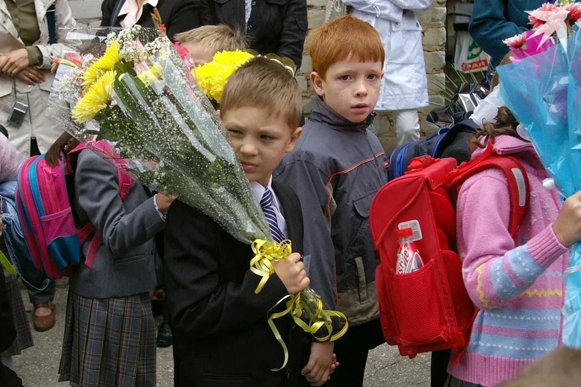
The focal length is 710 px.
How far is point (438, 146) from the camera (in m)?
3.12
